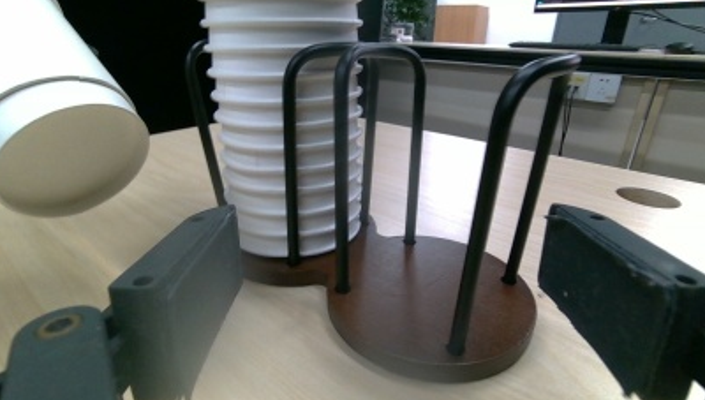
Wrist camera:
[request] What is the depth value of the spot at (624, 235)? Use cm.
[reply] 7.9cm.
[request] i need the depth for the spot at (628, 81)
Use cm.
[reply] 121.6cm.
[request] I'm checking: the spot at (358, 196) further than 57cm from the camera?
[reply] No.
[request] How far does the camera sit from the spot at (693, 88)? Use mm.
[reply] 1121mm.
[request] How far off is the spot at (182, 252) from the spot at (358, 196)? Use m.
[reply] 0.178m.
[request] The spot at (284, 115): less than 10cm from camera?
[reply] No.
